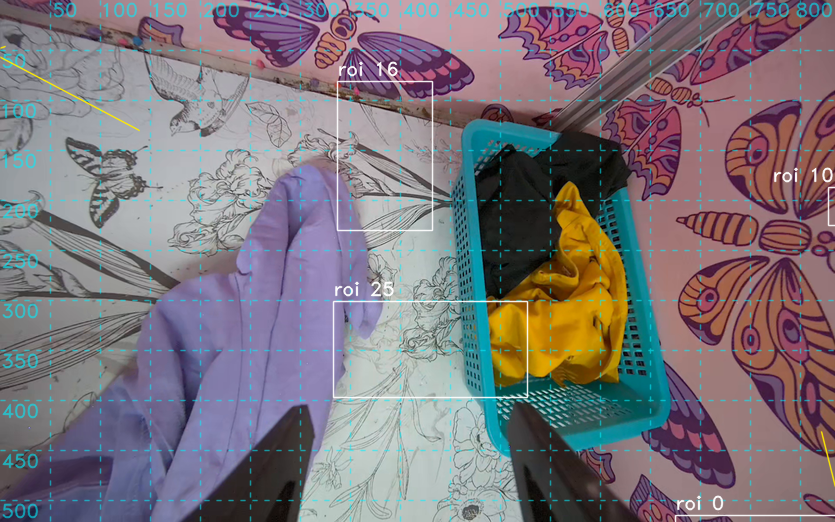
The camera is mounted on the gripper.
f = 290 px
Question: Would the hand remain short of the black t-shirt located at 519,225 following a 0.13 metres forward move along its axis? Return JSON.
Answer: {"value": true}

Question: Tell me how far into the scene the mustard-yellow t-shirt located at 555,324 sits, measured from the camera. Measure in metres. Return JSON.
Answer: {"value_m": 0.334}

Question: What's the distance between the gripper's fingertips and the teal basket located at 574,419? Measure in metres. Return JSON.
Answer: {"value_m": 0.333}

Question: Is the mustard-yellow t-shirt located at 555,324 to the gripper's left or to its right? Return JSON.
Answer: {"value": "right"}

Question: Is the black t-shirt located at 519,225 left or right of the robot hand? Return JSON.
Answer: {"value": "right"}

